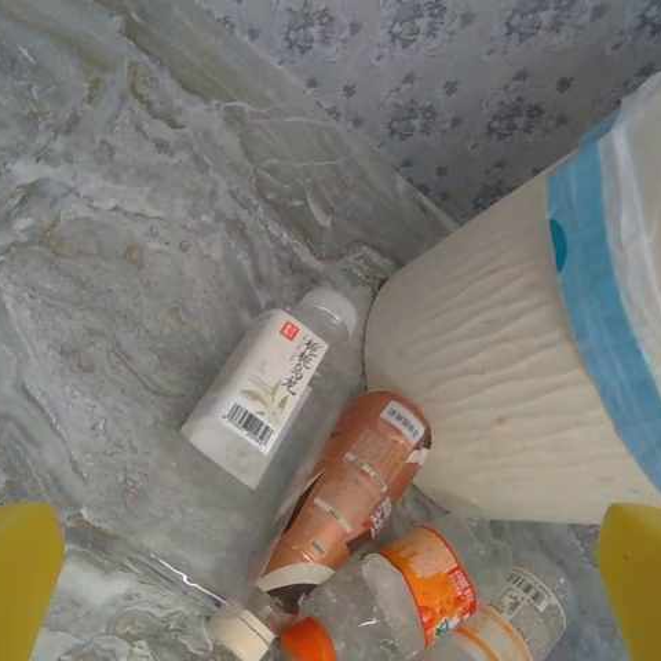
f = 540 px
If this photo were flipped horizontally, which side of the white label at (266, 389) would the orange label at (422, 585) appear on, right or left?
Left
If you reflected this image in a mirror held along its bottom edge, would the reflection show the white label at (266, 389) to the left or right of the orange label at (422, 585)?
Left
